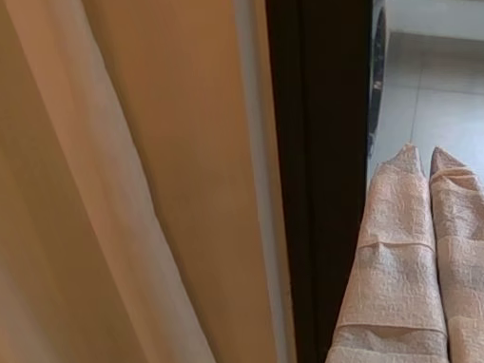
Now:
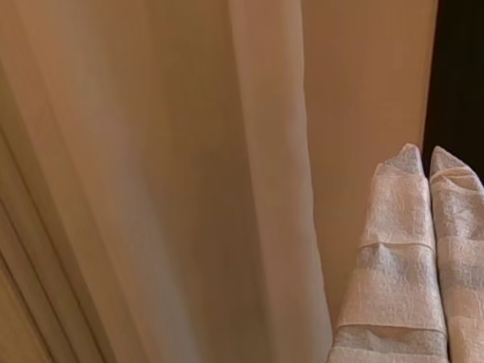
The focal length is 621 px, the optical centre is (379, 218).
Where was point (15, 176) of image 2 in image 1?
out of view
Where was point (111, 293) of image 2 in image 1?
out of view
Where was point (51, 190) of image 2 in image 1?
out of view
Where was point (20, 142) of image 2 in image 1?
out of view
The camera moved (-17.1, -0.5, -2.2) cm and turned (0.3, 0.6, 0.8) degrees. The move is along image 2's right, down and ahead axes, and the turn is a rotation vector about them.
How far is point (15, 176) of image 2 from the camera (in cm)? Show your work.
In image 1: out of view, so can't triangulate
Depth by eye ≈ 52.9 cm
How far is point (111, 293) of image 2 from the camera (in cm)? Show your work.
In image 1: out of view, so can't triangulate
Depth by eye ≈ 60.5 cm
